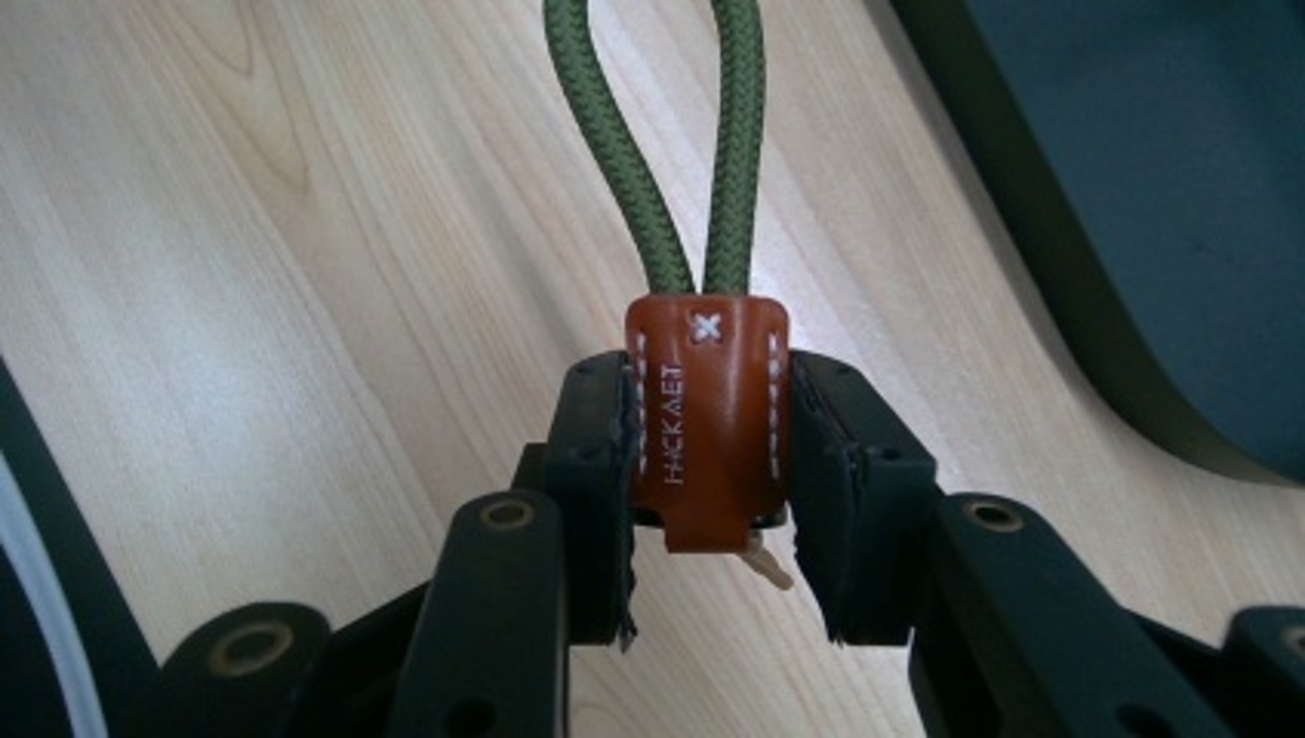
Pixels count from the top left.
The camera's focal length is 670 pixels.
**Question:** The brown leather tag at (703, 339) width in mm? Leave out the unit.
**Answer:** 18

**Question:** real length of the brown leather tag at (703, 339) in mm? Leave out the unit.
**Answer:** 32

